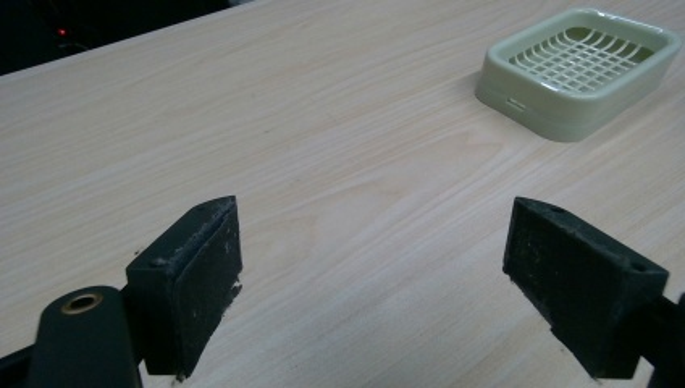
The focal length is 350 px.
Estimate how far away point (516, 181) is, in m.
0.214
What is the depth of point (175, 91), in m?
0.313
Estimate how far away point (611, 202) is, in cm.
19.7
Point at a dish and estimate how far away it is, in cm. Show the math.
Location: (579, 71)
Opposite edges: (493, 46), (643, 96)
Size in the image = √((643 - 493)² + (96 - 46)²) = 158 px
True size ≈ 10.8 cm
Distance from the camera = focal length × true size / size in the image = 350 × 10.8 / 158 = 23.9 cm
